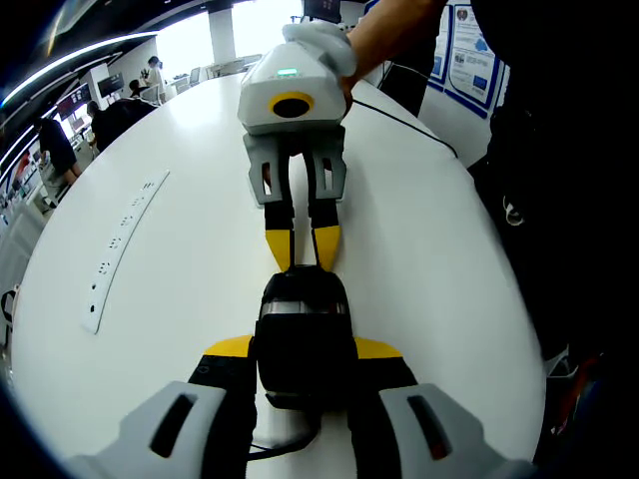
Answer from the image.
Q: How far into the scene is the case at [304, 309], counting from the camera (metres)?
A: 0.08 m
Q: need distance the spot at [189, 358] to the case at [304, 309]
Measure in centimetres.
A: 14 cm
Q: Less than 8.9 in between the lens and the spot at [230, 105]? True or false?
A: false
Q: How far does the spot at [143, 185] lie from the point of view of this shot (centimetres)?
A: 29 cm
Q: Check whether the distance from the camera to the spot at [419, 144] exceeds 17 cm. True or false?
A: true
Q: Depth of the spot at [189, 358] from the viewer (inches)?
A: 5 in
